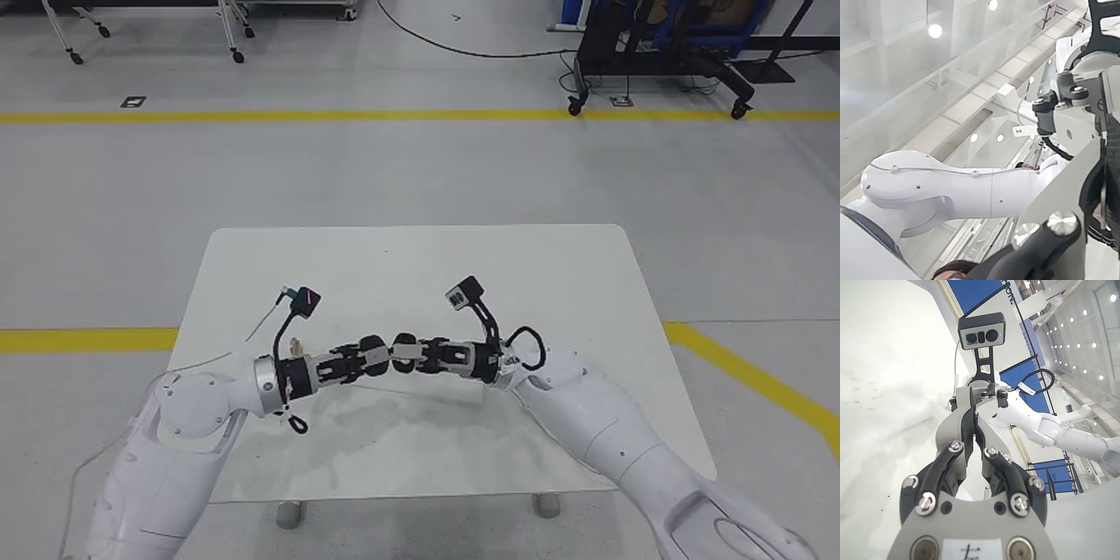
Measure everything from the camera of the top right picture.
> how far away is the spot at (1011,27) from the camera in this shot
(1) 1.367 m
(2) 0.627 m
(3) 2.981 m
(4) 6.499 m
(4)
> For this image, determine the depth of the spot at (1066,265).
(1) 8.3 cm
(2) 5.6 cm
(1)
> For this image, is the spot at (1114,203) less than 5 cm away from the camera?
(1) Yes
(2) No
(2)
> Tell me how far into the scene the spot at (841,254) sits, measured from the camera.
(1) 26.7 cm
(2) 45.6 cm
(2)
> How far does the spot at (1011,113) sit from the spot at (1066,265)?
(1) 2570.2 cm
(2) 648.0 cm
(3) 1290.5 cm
(2)
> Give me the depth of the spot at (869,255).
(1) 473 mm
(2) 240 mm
(1)
